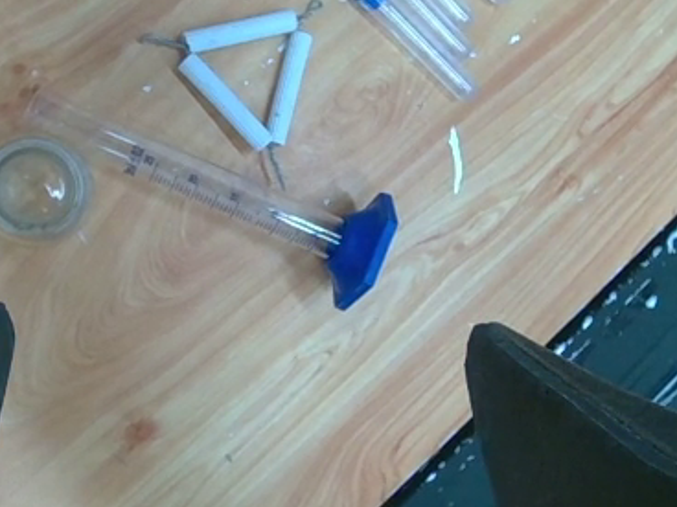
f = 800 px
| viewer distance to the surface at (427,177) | 0.413 m |
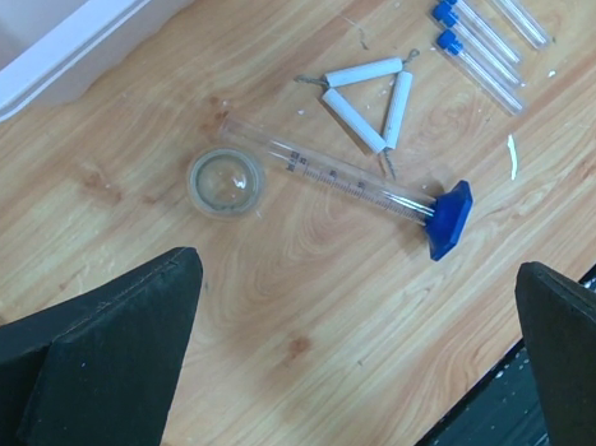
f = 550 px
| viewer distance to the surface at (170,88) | 0.367 m |
